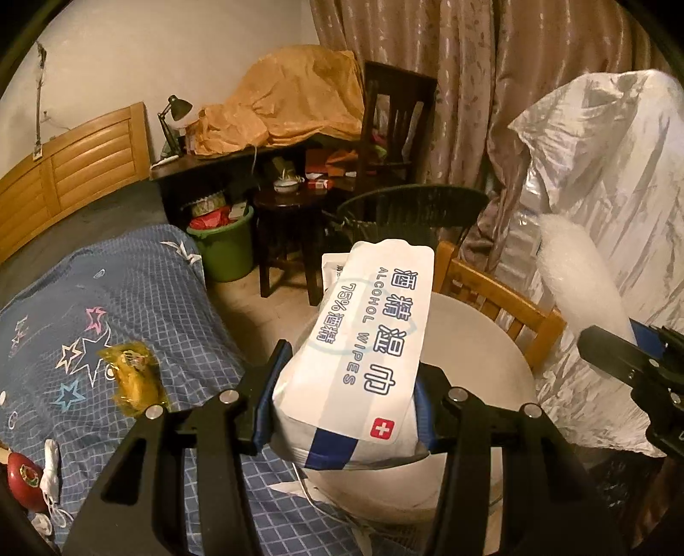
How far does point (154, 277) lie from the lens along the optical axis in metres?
0.38

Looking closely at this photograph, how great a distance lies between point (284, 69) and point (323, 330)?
1.57 metres

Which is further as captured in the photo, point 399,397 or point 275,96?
point 275,96

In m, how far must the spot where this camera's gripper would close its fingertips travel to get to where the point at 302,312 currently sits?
0.99

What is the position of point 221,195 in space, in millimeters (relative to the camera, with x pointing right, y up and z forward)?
(-576, 409, 1085)

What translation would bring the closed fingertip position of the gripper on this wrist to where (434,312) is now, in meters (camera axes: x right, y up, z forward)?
(0.116, -0.003, 0.191)

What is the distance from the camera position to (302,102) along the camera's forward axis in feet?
3.57

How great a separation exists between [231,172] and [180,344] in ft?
3.55

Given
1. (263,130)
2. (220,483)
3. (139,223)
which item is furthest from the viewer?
(263,130)

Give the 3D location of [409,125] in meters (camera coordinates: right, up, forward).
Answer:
(0.287, 0.693, 0.978)

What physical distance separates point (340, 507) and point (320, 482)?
0.03 metres

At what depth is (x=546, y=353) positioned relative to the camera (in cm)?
30.1

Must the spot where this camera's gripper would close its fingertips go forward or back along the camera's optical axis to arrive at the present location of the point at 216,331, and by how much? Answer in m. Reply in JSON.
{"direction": "forward", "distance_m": 0.206}

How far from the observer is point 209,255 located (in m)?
1.11

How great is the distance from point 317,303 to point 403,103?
36.76 inches

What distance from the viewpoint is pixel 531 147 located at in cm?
55.0

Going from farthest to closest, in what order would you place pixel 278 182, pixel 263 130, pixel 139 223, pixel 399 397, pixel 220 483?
1. pixel 263 130
2. pixel 278 182
3. pixel 139 223
4. pixel 399 397
5. pixel 220 483

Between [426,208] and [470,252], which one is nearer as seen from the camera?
[426,208]

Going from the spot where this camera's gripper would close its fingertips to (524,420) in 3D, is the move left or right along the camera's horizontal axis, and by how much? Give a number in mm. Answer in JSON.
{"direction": "right", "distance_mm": 56}

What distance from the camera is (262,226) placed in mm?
1066

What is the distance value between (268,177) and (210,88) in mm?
932

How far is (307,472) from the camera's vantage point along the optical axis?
159 millimetres

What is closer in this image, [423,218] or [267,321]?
[423,218]

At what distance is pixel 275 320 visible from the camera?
41.33 inches

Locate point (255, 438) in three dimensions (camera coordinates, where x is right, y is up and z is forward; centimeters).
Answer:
(-2.5, -4.4, 6.1)

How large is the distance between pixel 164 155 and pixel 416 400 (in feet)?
6.15

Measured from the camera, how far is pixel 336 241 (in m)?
1.39
